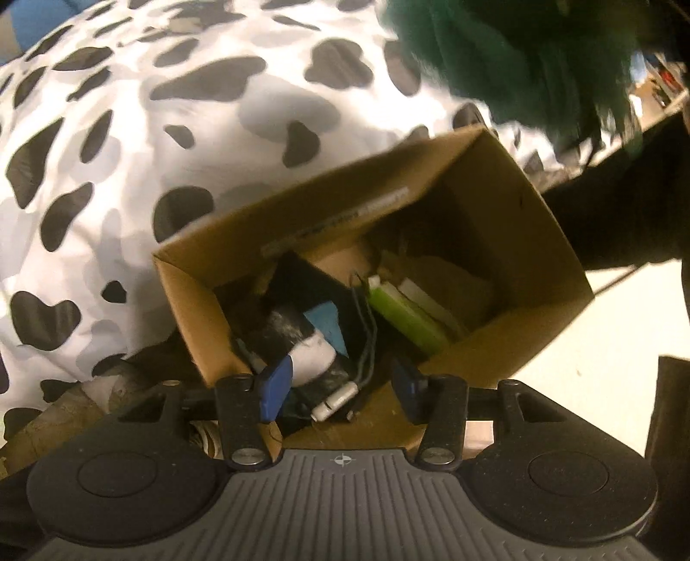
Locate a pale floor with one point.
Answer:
[625, 319]

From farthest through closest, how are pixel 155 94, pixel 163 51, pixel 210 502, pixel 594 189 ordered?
pixel 594 189 → pixel 163 51 → pixel 155 94 → pixel 210 502

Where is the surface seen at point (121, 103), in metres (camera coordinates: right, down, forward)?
(-0.195, -0.163, 0.198)

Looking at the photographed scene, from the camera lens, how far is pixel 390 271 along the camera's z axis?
328mm

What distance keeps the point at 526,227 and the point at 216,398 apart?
250mm

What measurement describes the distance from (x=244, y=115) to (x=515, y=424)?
255 mm

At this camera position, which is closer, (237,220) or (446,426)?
(446,426)

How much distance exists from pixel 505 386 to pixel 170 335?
263mm

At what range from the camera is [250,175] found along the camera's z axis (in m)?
0.217

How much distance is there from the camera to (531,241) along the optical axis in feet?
0.750

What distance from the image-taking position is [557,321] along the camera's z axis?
0.201 metres

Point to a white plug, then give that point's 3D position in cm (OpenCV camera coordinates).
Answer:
[337,401], at (-0.4, 7.6, 20.7)

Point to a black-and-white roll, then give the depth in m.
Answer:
(298, 340), 0.205 m

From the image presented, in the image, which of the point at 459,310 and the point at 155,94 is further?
the point at 459,310

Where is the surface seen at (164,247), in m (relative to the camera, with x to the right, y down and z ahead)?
(-0.101, -0.023, 0.162)

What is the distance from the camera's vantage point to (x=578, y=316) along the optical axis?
18.9cm

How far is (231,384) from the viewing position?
93 mm

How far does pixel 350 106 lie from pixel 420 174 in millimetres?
82

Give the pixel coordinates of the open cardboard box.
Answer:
(509,340)

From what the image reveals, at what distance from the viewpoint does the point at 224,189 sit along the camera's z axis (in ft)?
0.692

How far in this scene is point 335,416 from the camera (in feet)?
0.690
